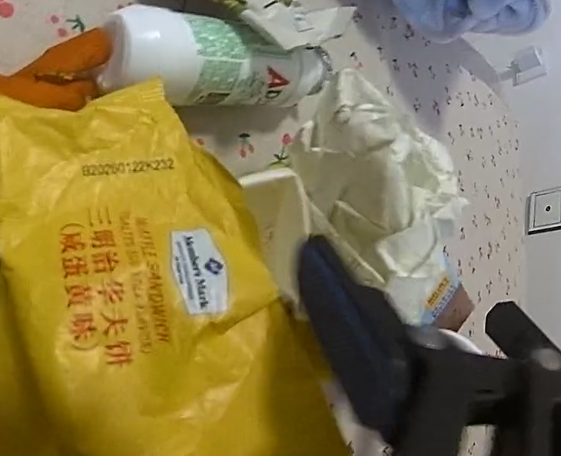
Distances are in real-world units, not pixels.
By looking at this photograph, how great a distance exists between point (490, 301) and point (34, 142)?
0.440 meters

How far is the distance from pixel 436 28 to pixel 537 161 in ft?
2.435

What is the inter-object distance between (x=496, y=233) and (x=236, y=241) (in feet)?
1.377

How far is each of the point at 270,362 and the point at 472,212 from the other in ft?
1.166

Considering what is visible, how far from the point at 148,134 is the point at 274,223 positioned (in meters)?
0.046

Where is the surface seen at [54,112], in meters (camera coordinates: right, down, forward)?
(-0.058, -0.029, 0.111)

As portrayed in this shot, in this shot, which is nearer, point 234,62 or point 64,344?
point 64,344

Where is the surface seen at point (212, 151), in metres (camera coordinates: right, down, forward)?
(-0.029, -0.033, 0.198)

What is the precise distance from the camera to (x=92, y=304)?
0.097 metres

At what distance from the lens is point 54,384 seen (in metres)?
0.089

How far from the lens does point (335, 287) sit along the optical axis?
0.103 meters

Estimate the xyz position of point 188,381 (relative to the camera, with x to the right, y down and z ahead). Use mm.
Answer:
(-18, 34, 99)

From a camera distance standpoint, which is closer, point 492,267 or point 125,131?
point 125,131

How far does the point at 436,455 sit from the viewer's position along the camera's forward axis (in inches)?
2.46

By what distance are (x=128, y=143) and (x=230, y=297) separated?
47 mm

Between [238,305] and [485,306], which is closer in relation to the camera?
[238,305]

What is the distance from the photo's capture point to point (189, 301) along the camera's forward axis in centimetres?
10.4

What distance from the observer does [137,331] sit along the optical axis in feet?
0.320

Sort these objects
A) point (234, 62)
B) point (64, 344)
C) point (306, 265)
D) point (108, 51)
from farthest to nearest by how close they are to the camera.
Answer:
point (234, 62)
point (108, 51)
point (306, 265)
point (64, 344)

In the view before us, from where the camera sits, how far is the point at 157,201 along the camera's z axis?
11.1 centimetres

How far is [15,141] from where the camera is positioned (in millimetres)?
102

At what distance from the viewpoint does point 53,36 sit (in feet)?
0.481

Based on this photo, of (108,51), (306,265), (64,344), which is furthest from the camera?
(108,51)
